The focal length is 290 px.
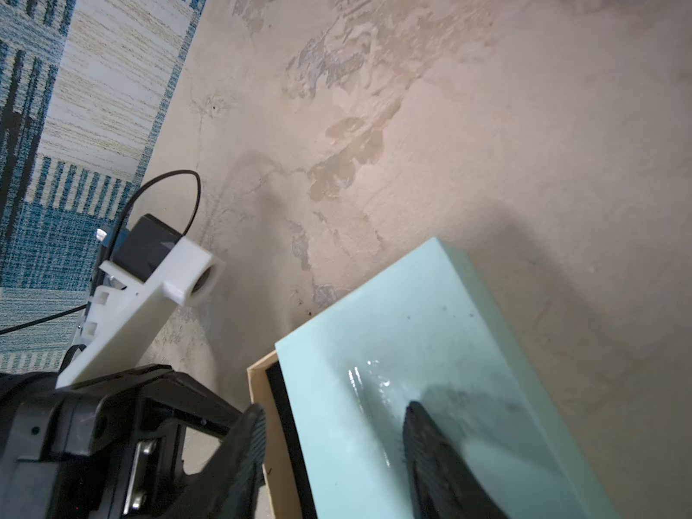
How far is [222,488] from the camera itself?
62 millimetres

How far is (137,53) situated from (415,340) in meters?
0.505

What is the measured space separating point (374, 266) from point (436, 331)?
6.3 cm

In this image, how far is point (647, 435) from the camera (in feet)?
0.308

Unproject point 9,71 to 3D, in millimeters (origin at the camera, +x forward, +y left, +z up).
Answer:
(320, 394, 205)

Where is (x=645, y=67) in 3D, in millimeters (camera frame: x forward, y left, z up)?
(104, -103, 62)

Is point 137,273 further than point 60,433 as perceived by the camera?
Yes

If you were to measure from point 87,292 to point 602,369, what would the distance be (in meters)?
0.691

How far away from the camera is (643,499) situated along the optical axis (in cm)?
9.3

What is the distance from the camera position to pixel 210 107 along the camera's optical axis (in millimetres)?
301

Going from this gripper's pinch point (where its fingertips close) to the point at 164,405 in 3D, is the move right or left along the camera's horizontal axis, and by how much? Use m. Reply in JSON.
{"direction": "left", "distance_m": 0.084}

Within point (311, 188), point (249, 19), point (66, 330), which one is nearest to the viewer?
point (311, 188)

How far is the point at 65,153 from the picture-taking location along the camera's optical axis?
38.9 centimetres

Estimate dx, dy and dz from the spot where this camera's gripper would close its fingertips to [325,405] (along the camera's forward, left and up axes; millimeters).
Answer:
(27, 5, -7)

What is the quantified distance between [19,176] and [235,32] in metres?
0.358

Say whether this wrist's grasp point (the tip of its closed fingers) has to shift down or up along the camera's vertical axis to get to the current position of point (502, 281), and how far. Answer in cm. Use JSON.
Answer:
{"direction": "up", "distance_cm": 4.2}

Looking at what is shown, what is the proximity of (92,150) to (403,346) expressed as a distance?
525 millimetres

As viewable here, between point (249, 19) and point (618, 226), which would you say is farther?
point (249, 19)

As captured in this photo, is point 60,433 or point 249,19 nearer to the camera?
point 60,433

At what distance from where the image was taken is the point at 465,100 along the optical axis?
140mm

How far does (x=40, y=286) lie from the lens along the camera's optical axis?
18.03 inches

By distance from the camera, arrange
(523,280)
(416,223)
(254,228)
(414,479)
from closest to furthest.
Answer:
1. (414,479)
2. (523,280)
3. (416,223)
4. (254,228)

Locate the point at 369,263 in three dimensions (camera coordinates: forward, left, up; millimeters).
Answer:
(160, -13, -2)

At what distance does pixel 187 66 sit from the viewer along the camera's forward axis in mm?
355

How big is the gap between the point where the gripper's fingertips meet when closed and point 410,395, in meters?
0.028

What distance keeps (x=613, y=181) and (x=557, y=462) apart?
88 mm

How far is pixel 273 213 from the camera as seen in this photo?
0.708 feet
